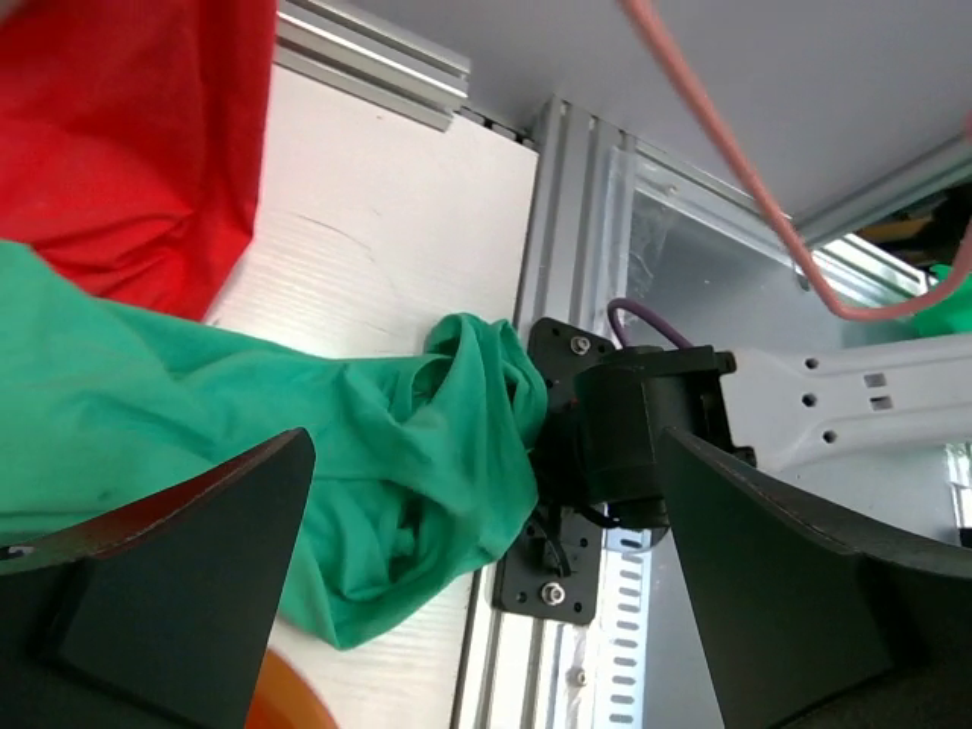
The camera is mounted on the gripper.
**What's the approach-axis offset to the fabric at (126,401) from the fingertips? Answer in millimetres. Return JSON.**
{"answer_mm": 55}

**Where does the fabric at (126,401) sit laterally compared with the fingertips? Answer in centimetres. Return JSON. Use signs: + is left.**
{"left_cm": 13.9}

